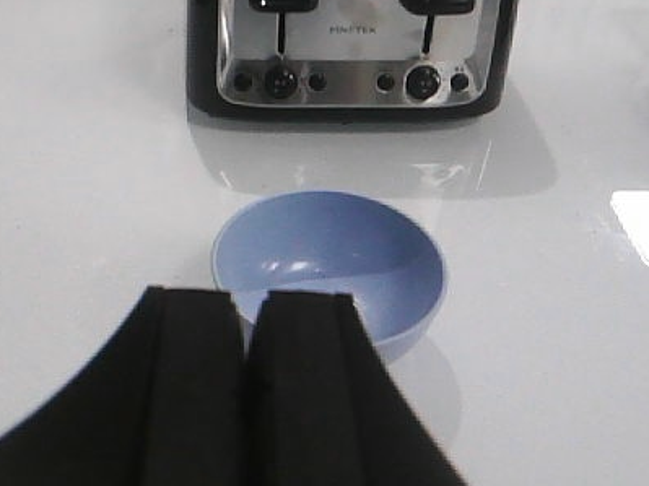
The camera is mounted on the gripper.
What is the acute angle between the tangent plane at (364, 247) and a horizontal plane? 61°
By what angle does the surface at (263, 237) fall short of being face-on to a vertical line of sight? 68°
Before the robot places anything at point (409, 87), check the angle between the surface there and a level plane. 75°
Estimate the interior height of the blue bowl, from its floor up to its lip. 5 cm
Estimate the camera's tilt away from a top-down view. 49°
